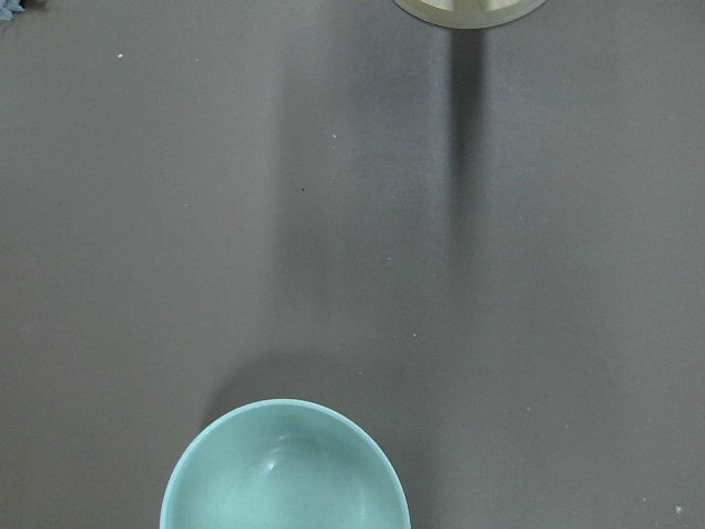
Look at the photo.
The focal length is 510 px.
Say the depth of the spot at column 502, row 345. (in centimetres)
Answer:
about 32.6 centimeters
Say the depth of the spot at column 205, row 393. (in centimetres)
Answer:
about 34.2 centimeters
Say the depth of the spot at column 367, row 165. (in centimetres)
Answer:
about 35.6 centimeters
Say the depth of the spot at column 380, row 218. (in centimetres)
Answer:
about 34.9 centimeters
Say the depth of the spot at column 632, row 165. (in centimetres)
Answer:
about 33.6 centimeters
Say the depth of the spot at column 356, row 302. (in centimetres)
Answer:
about 34.1 centimeters
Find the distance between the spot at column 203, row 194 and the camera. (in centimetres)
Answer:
about 36.6 centimeters
